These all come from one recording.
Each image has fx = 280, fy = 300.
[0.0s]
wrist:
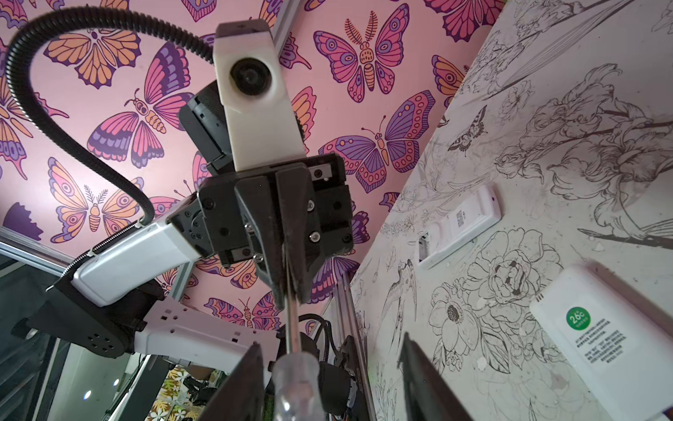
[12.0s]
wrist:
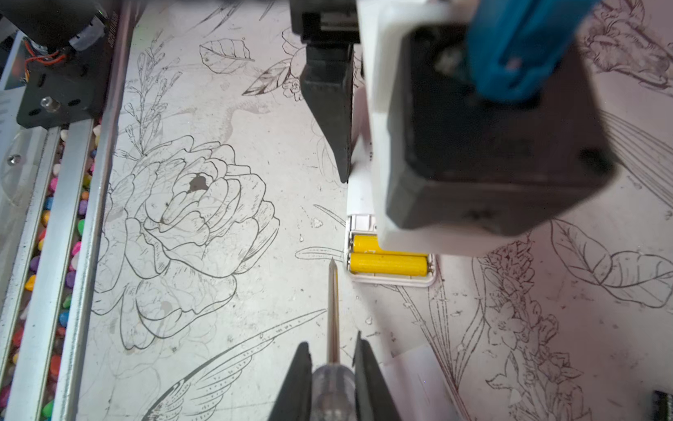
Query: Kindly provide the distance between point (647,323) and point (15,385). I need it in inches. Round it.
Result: It's about 14 inches.
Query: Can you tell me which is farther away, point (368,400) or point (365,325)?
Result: Probably point (365,325).
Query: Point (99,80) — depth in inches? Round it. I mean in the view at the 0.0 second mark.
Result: Close to 23 inches.
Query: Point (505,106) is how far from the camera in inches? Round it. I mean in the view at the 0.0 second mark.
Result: Roughly 16 inches.
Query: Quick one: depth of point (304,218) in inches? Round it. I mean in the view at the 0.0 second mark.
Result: Estimated at 6 inches.
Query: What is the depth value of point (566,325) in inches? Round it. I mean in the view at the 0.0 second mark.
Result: Its depth is about 8 inches.
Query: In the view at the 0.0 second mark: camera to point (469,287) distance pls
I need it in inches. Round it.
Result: Roughly 13 inches.
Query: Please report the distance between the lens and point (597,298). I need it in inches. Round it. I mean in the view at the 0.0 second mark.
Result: Roughly 8 inches from the viewpoint.
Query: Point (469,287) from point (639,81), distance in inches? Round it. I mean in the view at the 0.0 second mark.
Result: About 9 inches, straight-line.
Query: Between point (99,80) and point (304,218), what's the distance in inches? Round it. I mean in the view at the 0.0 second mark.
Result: About 29 inches apart.
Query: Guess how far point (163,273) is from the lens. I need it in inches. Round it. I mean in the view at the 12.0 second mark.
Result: About 7 inches.
